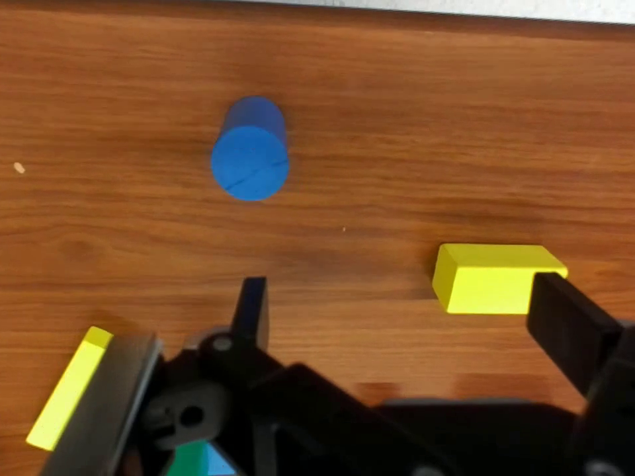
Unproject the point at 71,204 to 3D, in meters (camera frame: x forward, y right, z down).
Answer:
(0.254, -0.129, -0.017)

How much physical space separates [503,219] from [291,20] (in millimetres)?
156

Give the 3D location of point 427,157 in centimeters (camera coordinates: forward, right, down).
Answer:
(25.5, 5.8, -4.3)

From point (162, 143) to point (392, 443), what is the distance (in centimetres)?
20.6

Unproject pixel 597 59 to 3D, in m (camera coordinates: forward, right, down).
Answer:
(0.238, 0.138, -0.088)

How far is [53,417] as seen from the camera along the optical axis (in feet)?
0.974

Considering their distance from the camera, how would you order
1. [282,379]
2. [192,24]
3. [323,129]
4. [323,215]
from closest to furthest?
[282,379], [192,24], [323,129], [323,215]

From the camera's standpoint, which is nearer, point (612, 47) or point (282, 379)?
point (282, 379)

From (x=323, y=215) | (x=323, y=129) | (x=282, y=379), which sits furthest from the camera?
(x=323, y=215)

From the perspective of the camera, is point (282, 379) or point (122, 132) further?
point (122, 132)

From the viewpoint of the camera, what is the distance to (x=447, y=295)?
264mm

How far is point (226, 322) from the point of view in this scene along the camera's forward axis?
0.963ft

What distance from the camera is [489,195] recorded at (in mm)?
267

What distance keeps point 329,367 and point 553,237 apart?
15.7cm

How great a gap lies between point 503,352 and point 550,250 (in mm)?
76

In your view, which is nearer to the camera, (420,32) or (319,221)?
(420,32)

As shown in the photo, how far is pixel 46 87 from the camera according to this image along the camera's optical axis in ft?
0.750

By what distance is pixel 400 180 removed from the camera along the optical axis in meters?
0.260

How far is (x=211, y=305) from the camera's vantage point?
28.7 cm

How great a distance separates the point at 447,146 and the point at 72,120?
18.7 cm

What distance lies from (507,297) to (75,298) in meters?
0.242

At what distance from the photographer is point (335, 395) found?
0.291 feet

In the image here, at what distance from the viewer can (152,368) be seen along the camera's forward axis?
106 millimetres
